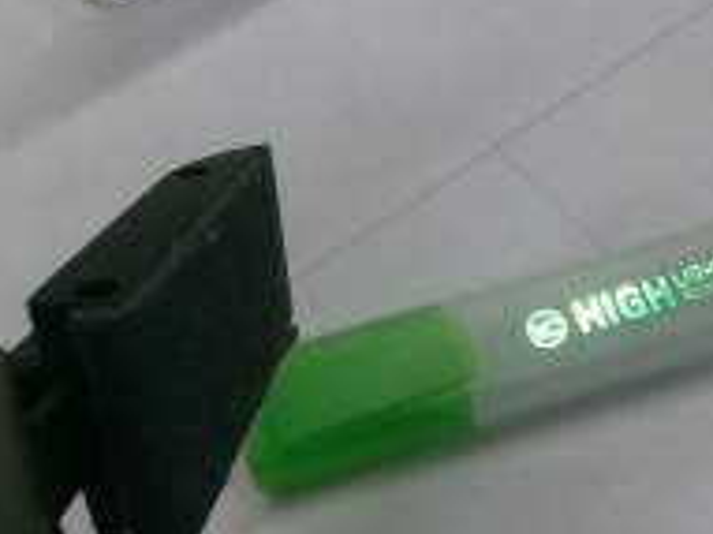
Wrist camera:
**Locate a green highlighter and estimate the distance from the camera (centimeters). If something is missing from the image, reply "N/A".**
(546, 345), 14.2 cm

